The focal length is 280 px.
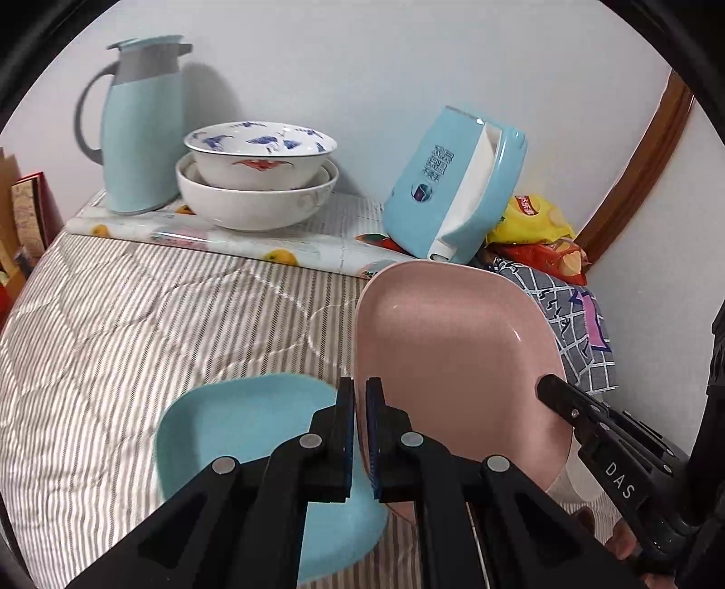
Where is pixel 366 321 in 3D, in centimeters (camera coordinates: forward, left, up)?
(16.3, -0.5, -0.4)

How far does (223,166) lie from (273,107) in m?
0.18

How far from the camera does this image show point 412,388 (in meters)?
0.16

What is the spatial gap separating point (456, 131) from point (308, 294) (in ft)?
0.81

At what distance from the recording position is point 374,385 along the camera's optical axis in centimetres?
11.1

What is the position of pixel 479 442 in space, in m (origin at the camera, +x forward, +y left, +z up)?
(0.145, -0.074, -0.077)

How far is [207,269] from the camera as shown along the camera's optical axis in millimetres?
257

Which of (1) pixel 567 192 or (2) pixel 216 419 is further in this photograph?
(1) pixel 567 192

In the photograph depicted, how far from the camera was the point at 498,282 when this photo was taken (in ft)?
0.57

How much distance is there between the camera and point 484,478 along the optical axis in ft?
0.21

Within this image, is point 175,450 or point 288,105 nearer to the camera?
point 175,450

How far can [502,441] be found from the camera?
0.476ft

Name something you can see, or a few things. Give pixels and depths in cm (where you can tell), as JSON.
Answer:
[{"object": "fruit-print mat", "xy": [254, 243], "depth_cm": 26.7}, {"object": "blue flask", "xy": [136, 132]}, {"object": "striped bed cover", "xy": [136, 326], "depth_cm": 19.7}]

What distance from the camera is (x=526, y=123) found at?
316mm

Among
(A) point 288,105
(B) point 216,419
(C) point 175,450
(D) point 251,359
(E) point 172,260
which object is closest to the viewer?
(C) point 175,450

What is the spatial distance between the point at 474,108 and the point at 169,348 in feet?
1.62

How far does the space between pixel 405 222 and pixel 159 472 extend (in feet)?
1.15

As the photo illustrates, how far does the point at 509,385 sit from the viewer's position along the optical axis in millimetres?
163
